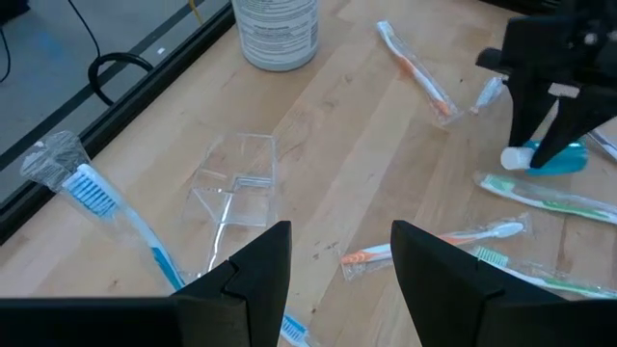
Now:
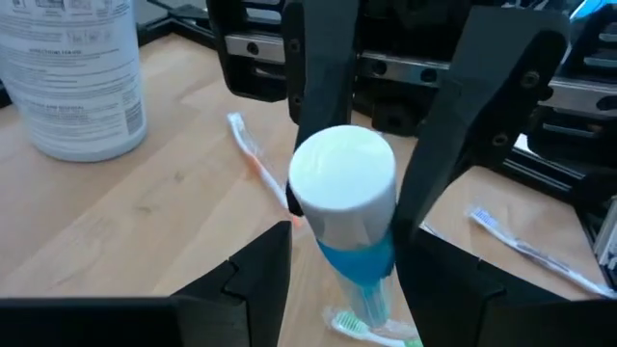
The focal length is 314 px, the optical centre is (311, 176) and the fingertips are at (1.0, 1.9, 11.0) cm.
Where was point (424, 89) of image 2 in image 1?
out of view
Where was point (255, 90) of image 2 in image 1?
out of view
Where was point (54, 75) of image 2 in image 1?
[275, 4]
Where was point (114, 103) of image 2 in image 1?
[306, 21]
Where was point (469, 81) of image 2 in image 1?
out of view
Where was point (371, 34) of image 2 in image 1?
out of view
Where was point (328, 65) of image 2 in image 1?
out of view
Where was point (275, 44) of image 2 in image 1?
out of view
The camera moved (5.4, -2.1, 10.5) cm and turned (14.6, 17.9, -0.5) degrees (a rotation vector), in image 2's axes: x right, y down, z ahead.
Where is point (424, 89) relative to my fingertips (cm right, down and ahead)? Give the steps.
Same point in image 1: out of view, so can't triangulate
Depth: about 13.3 cm
Right of the camera = (x - centre x) * depth / focal length = (424 - 311) * 13.3 / 314 = 4.8 cm
Down from the camera = (y - centre y) * depth / focal length = (89 - 176) * 13.3 / 314 = -3.7 cm
From the fingertips = (right, down, depth) - fingertips = (4.8, -3.7, 13.3) - (1.0, 1.9, 11.0) = (3.8, -5.6, 2.3) cm
Is that point where the fingertips would close? no
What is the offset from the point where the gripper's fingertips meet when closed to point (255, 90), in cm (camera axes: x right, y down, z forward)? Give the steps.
Same point in image 1: out of view, so can't triangulate
Depth: about 16.9 cm
Right of the camera = (x - centre x) * depth / focal length = (255 - 311) * 16.9 / 314 = -3.0 cm
Down from the camera = (y - centre y) * depth / focal length = (90 - 176) * 16.9 / 314 = -4.6 cm
From the fingertips = (right, down, depth) - fingertips = (-3.0, -4.6, 16.9) - (1.0, 1.9, 11.0) = (-4.0, -6.5, 5.9) cm
Is that point where the fingertips would close? no
